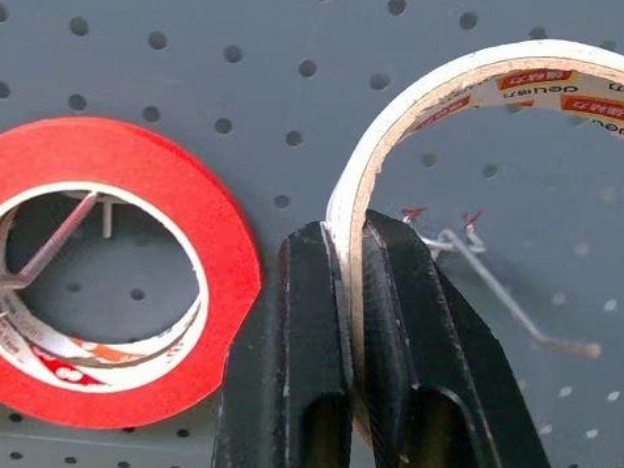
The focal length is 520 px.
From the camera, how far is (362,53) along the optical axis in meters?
0.167

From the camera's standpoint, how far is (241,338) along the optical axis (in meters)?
0.069

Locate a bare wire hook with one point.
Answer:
(497,283)

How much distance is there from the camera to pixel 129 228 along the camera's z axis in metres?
0.181

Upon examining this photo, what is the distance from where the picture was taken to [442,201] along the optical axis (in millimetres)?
189

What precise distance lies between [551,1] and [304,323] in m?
0.153

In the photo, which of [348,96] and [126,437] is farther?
[126,437]

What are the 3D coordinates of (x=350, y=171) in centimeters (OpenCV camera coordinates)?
(0.6, -1.0, 8.4)

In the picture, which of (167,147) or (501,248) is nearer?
(167,147)

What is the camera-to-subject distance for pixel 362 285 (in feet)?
0.263

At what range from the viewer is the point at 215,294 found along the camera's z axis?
18.0cm

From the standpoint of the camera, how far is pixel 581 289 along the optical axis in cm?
21.4

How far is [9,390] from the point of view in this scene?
0.629 feet

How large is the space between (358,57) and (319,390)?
133mm

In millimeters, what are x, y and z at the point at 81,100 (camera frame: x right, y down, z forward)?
(-77, -44, 166)

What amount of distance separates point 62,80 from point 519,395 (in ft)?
0.527

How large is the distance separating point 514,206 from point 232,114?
10.9 centimetres

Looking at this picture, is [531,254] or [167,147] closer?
[167,147]
